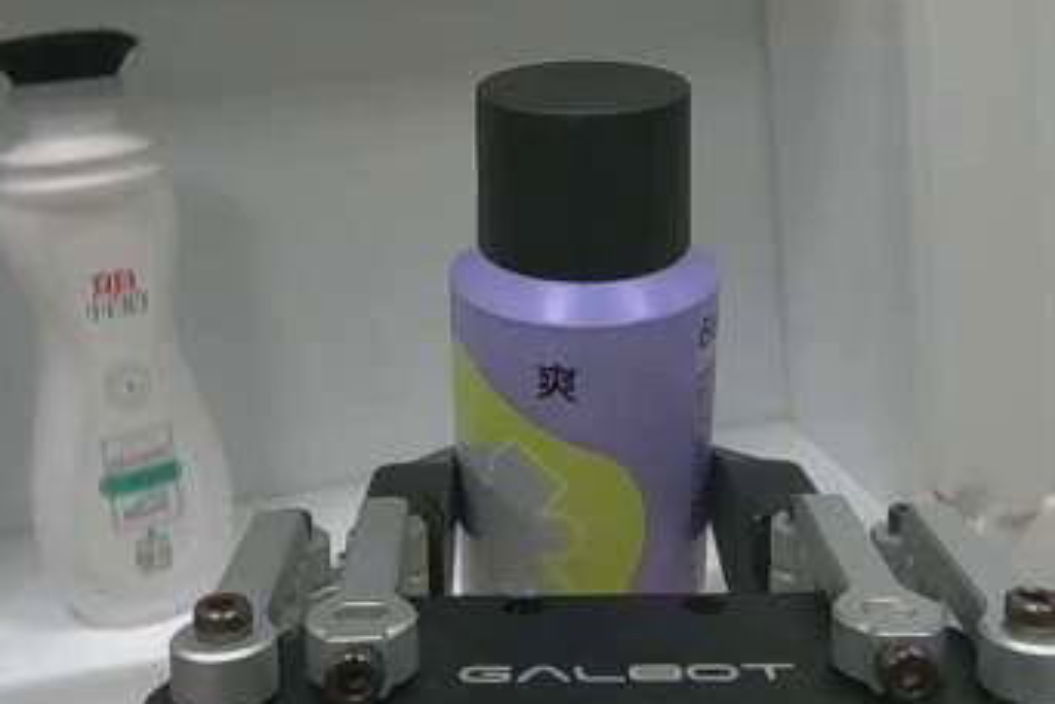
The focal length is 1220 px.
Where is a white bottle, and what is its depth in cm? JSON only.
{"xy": [100, 338], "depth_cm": 29.7}
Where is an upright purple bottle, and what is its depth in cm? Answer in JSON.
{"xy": [581, 378], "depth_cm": 18.7}
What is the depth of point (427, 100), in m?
0.38
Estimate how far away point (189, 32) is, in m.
0.36
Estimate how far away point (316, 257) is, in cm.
37.7
